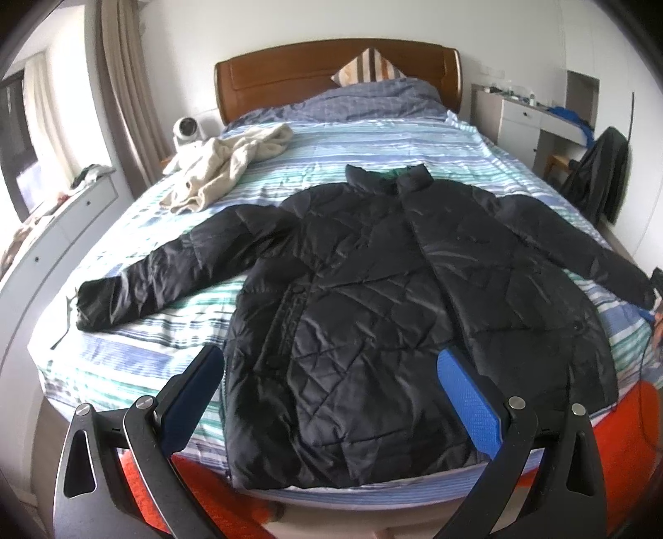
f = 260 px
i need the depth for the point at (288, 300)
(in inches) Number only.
11.9
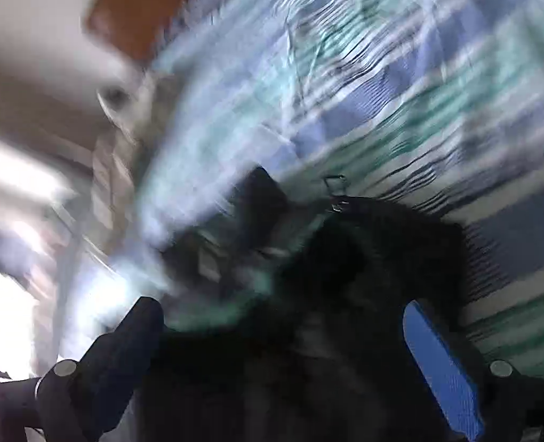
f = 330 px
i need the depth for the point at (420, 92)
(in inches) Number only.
10.0
